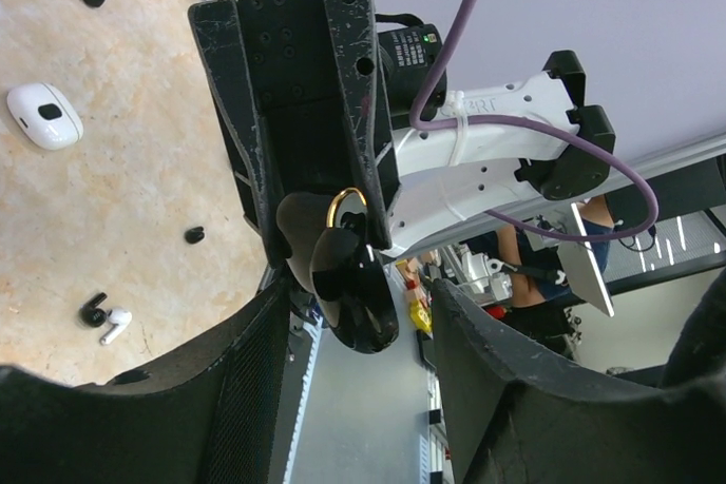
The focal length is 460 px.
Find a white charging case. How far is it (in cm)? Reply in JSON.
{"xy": [44, 114], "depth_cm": 35.5}
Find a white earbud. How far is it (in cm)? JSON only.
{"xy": [118, 315], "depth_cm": 37.0}
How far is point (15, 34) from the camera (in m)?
0.381
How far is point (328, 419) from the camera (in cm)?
59.8
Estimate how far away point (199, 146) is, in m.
0.555
